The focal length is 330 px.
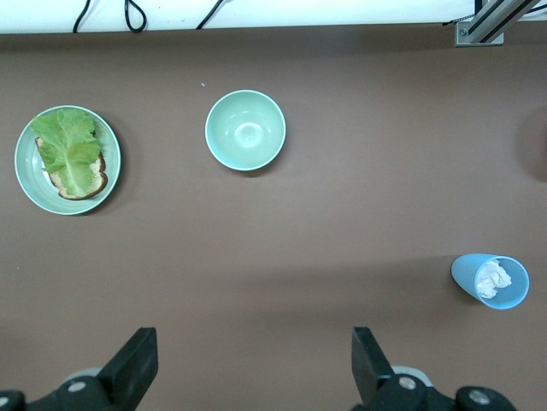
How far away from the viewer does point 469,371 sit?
0.585 m

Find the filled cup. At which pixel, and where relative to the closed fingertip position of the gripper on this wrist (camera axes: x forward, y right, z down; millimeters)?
(490,281), offset (374, 361, 56)

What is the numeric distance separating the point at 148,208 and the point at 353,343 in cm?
54.8

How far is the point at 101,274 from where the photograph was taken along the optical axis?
2.040 ft

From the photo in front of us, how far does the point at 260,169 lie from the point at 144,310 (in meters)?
0.340

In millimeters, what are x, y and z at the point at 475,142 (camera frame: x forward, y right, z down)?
(582, 353, -118)

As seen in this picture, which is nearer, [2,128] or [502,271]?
[502,271]

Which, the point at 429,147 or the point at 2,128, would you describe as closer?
the point at 429,147

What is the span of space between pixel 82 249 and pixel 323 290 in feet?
1.506

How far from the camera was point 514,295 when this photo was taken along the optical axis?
0.503 m

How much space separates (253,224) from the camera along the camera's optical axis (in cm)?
60.5

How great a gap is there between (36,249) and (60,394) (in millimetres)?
659

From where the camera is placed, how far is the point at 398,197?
590mm

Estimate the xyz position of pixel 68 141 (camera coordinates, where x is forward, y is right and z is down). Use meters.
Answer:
(0.584, -0.369, -0.120)

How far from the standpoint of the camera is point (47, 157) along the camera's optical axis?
23.57 inches

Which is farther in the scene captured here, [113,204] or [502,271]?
[113,204]

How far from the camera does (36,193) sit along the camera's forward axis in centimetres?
60.9

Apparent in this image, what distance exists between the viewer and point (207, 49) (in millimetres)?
608
